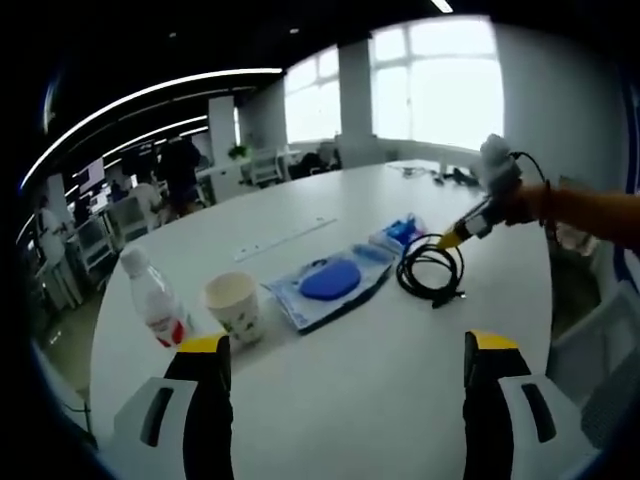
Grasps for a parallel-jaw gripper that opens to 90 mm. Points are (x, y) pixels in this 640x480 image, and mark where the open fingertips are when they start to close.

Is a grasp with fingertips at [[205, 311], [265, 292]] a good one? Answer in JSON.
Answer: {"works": true}

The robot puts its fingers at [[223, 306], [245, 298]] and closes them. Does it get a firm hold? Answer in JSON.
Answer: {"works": false, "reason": "too_narrow"}

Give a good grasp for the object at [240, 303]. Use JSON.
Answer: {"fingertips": [[205, 319], [263, 291]]}

